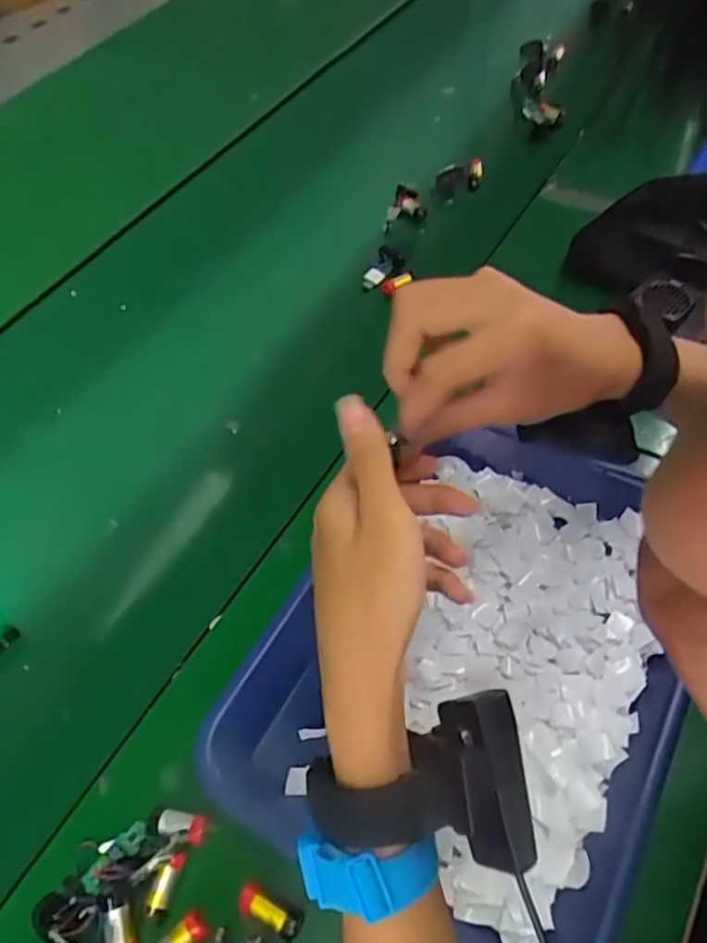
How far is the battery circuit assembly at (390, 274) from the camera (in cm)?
67.3
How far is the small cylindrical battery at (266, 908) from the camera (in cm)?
36.1
